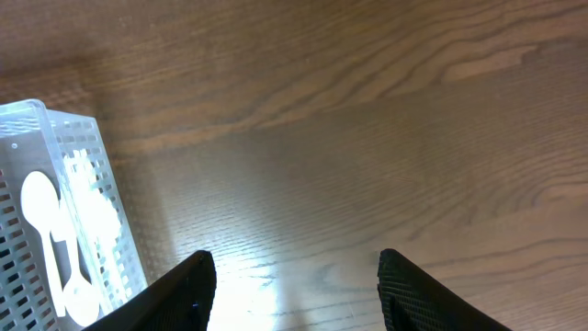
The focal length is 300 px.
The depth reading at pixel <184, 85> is thirty-three centimetres.
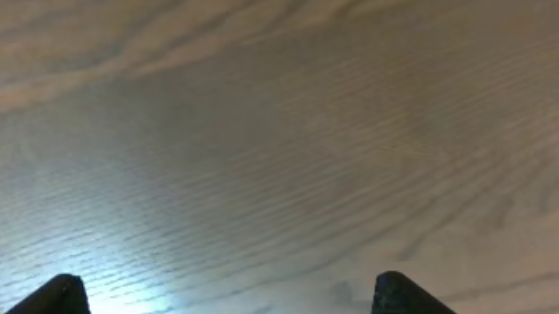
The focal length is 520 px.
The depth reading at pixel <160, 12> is thirty-three centimetres.
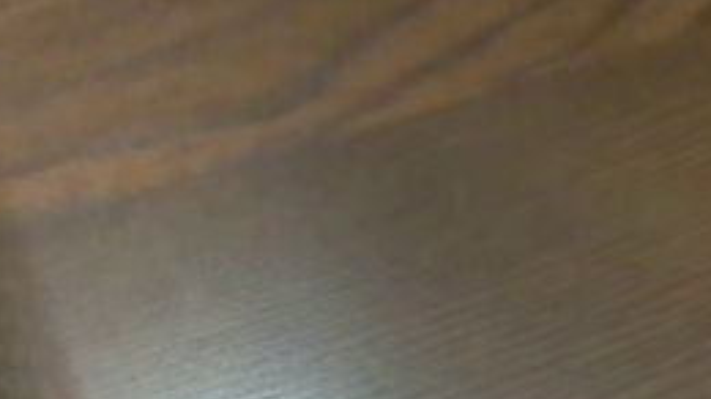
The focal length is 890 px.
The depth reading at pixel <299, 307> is thirty-five centimetres.
